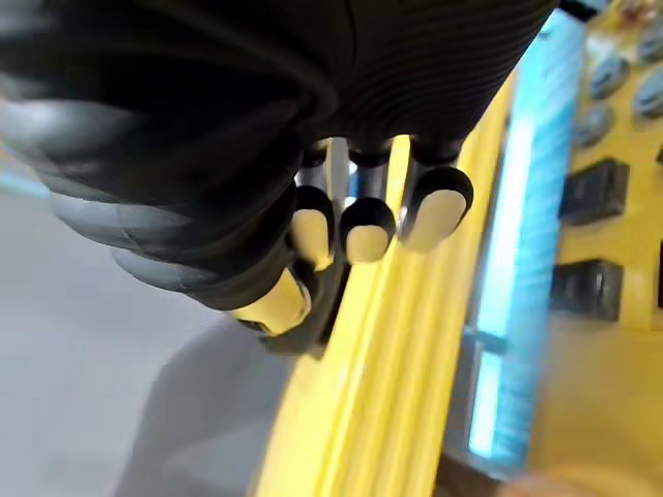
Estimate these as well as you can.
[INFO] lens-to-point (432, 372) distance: 198 mm
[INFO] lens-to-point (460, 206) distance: 101 mm
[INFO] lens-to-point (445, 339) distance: 203 mm
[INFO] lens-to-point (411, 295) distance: 198 mm
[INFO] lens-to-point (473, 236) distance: 218 mm
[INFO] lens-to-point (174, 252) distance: 62 mm
